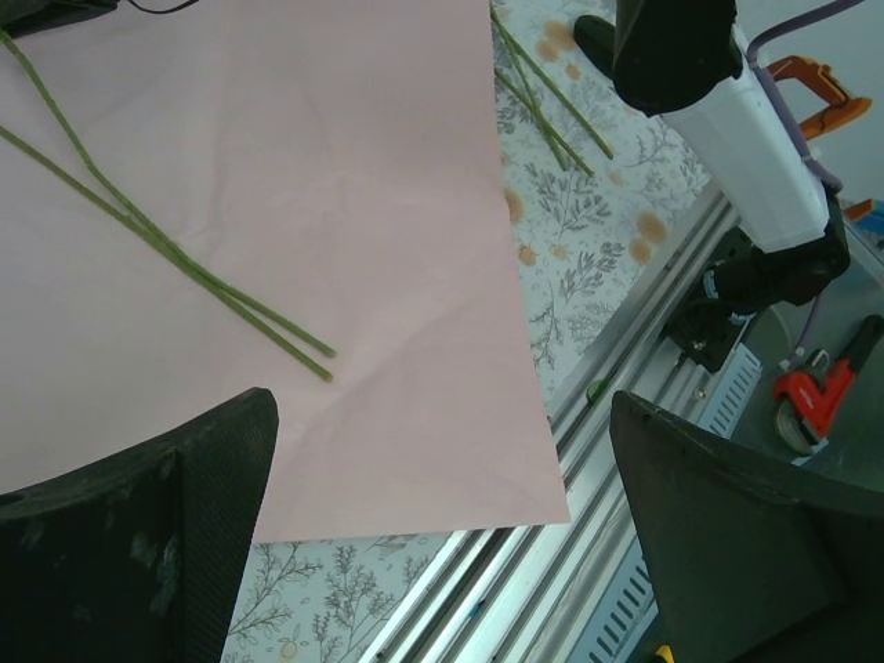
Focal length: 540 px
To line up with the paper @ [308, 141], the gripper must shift left.
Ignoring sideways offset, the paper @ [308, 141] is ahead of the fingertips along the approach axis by 33.8 cm.
